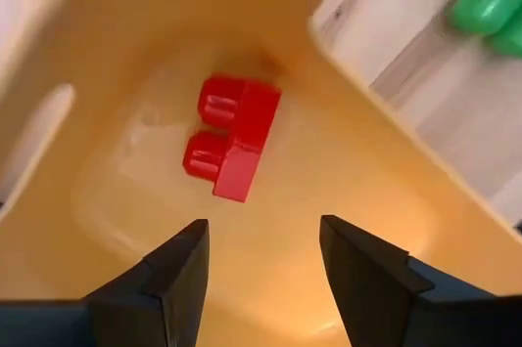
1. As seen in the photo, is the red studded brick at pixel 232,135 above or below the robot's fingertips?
above
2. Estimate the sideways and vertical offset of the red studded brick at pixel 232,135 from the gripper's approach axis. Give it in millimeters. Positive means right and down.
-9, -22
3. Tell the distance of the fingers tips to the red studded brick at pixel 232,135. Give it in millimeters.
64
